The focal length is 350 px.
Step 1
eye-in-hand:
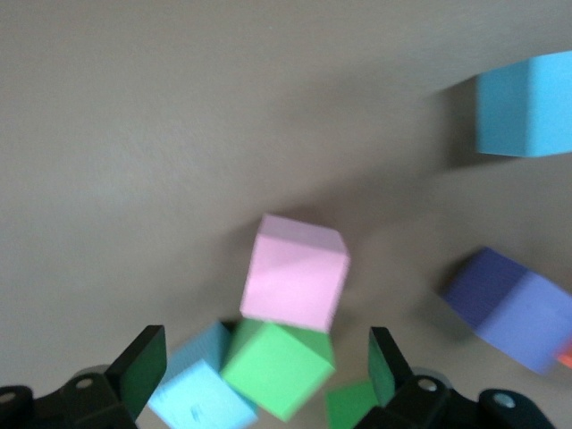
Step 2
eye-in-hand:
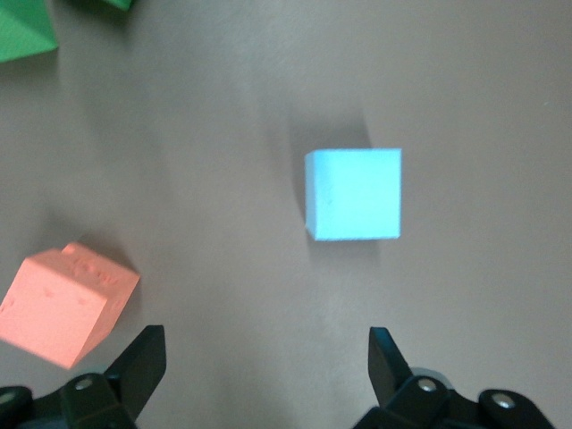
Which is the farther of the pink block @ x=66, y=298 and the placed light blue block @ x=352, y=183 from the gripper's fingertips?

pink block

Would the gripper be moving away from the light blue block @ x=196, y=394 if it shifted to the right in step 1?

Yes.

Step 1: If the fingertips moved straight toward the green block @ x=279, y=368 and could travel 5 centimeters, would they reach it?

No.

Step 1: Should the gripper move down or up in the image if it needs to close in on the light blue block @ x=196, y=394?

down

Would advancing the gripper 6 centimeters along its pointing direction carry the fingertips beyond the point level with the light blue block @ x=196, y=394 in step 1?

No.

